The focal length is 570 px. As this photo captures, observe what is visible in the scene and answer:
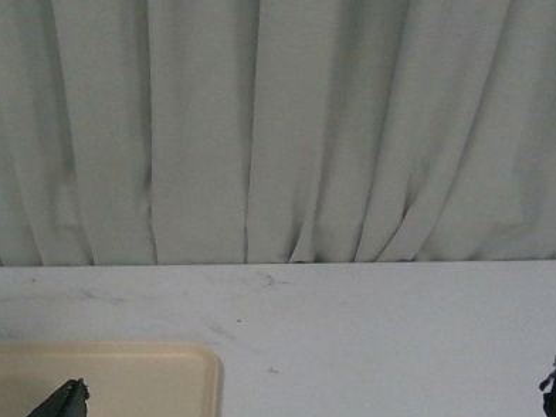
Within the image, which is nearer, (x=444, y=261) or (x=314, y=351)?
(x=314, y=351)

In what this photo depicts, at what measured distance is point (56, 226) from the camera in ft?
1.952

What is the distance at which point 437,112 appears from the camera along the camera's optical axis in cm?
53.7

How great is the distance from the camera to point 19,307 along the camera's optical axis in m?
0.559

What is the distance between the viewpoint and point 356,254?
64.5 cm

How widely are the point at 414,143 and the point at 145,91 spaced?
0.845ft

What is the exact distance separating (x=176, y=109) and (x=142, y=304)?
0.199m

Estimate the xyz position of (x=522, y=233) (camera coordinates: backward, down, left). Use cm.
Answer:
(-63.8, 2.8, -27.0)

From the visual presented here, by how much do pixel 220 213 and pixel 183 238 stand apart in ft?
0.177

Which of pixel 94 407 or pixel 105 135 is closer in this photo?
pixel 94 407

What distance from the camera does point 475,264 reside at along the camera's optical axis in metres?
0.657

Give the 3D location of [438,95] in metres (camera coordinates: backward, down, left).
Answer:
(-0.528, -0.101, -0.145)

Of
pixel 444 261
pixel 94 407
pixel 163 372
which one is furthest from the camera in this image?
pixel 444 261

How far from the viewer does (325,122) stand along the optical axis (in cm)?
52.9

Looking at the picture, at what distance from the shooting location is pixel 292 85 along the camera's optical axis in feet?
1.668

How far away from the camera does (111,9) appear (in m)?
0.471

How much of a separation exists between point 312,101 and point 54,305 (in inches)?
12.92

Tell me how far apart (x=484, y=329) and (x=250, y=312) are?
0.747ft

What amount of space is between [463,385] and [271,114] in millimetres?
290

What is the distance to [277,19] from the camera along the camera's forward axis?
1.571ft

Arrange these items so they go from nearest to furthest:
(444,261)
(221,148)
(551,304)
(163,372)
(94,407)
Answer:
(94,407) → (163,372) → (221,148) → (551,304) → (444,261)

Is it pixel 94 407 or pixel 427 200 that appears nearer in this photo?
pixel 94 407

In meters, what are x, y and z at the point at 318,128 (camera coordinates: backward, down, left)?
(-0.532, -0.073, -0.037)
